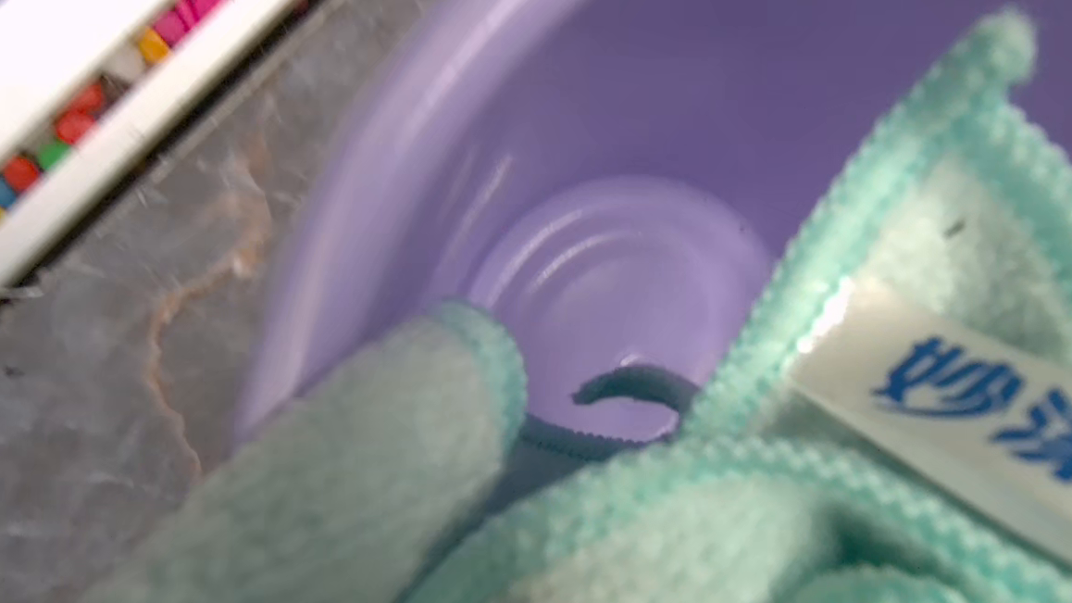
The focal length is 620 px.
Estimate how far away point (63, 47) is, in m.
0.147
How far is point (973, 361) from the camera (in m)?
0.061
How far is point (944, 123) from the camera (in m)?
0.061
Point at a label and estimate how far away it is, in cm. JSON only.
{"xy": [1048, 436], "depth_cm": 5.8}
